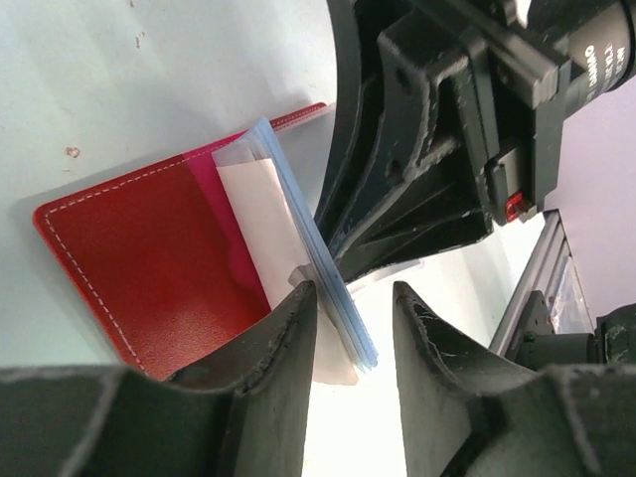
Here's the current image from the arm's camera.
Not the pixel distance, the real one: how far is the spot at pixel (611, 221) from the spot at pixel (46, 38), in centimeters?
67.8 centimeters

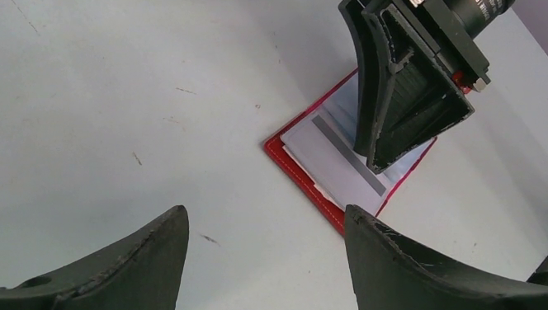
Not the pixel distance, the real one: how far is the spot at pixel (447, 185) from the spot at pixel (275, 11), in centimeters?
23.6 centimeters

